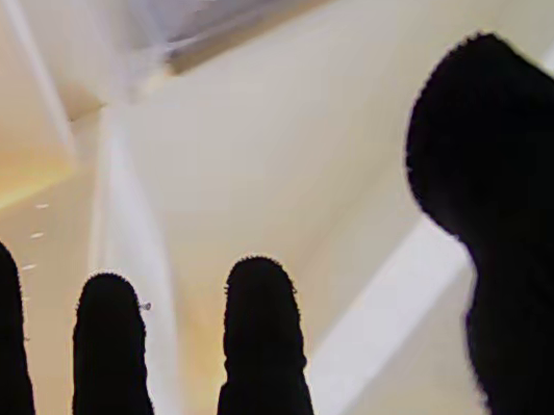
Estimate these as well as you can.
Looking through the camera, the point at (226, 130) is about 0.50 m away.
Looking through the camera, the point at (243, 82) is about 0.50 m away.
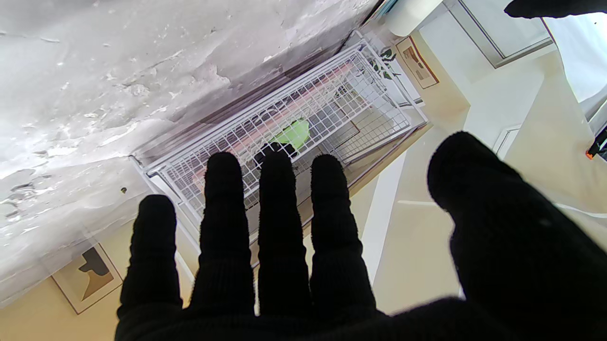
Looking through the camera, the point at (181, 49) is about 0.18 m away.
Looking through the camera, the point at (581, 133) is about 0.72 m away.
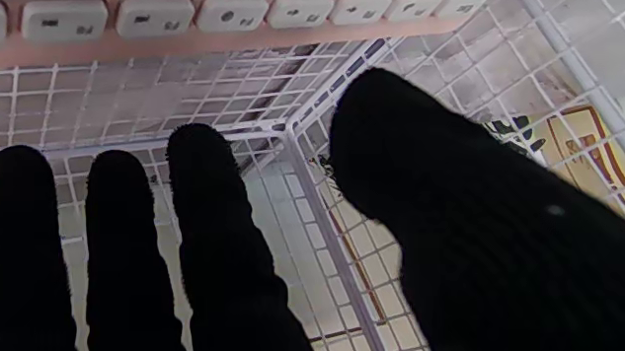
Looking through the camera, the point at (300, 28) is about 0.13 m away.
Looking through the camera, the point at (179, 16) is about 0.11 m away.
